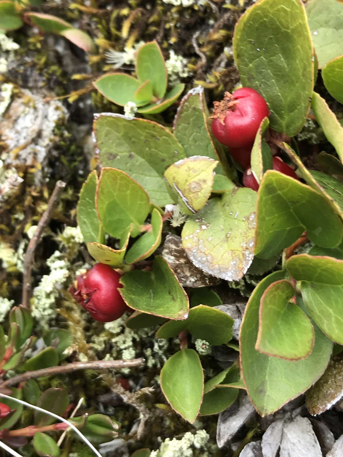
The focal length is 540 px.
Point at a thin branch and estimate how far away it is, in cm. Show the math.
Location: (37, 240)
Opposite edges: (22, 304), (58, 181)
Span in pixels = √((58 − 22)² + (304 − 181)²) = 128 px
True span ≈ 2.6 cm
Distance from the camera = focal length × true span / span in pixels = 540 × 2.6 / 128 = 11.0 cm
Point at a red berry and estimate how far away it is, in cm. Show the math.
Location: (239, 117)
Opposite edges: (222, 143), (255, 91)
Span in pixels = √((255 − 222)² + (143 − 91)²) = 62 px
True span ≈ 1.0 cm
Distance from the camera = focal length × true span / span in pixels = 540 × 1.0 / 62 = 8.7 cm
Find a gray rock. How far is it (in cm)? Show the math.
Location: (185, 264)
Opposite edges: (164, 242), (204, 285)
Span in pixels = √((204 − 164)² + (285 − 242)²) = 59 px
True span ≈ 1.0 cm
Distance from the camera = focal length × true span / span in pixels = 540 × 1.0 / 59 = 9.2 cm
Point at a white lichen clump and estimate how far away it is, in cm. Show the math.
Location: (50, 289)
Opposite edges: (40, 325), (61, 252)
Span in pixels = √((61 − 40)² + (325 − 252)²) = 76 px
True span ≈ 1.5 cm
Distance from the camera = focal length × true span / span in pixels = 540 × 1.5 / 76 = 10.7 cm
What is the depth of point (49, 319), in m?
0.11
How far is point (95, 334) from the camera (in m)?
0.11
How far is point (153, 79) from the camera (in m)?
0.11
